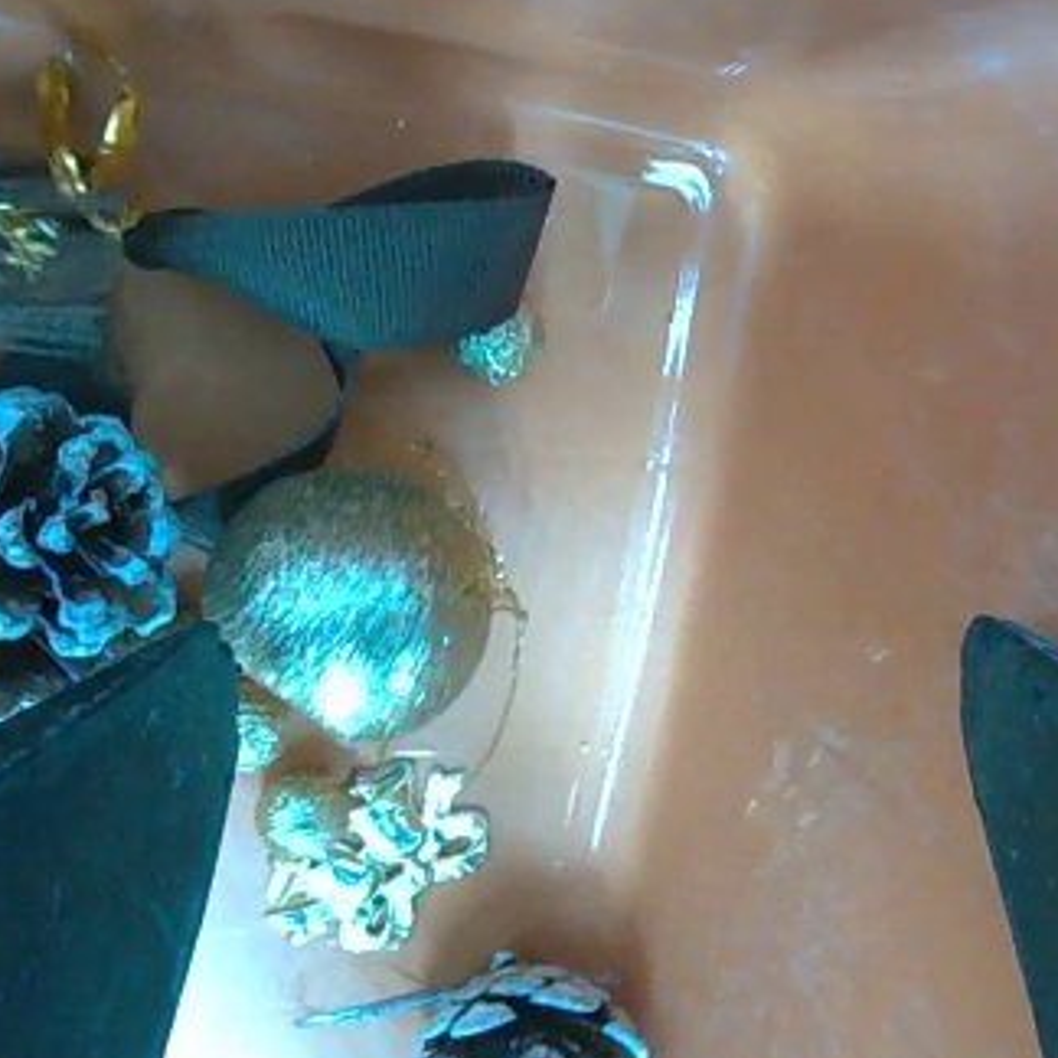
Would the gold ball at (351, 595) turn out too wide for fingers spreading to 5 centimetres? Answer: nope
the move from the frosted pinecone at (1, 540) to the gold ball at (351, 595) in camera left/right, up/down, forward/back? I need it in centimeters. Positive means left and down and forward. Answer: [-4.0, 0.8, 1.3]
